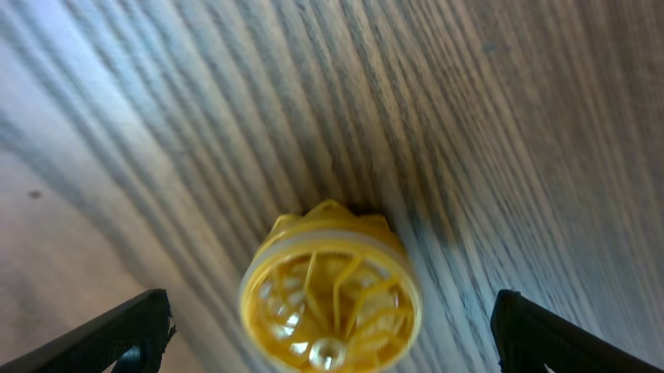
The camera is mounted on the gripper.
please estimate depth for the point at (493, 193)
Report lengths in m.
0.102m
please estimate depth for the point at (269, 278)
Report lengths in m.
0.091m
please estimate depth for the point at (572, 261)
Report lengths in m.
0.110m
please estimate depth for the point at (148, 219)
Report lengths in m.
0.110m
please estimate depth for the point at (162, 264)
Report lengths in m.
0.117m
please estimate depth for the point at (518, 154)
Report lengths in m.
0.098m
